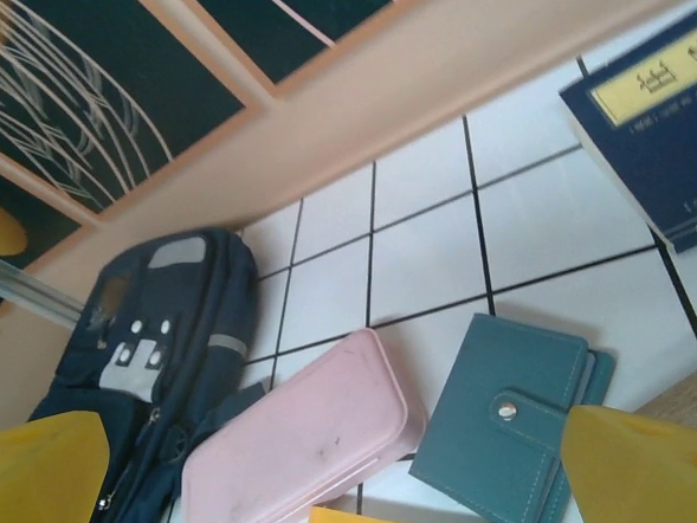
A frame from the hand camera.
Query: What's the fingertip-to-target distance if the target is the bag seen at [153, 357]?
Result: about 42.3 centimeters
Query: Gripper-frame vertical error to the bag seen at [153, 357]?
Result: down: 22.6 centimeters
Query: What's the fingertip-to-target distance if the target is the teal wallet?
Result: about 18.5 centimeters
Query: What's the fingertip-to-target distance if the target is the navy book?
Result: about 29.9 centimeters
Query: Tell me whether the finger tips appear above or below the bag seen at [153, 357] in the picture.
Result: below
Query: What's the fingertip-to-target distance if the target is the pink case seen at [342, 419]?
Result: about 21.8 centimeters
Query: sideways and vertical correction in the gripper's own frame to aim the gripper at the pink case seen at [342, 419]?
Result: right: 1.0 centimeters, down: 15.3 centimeters
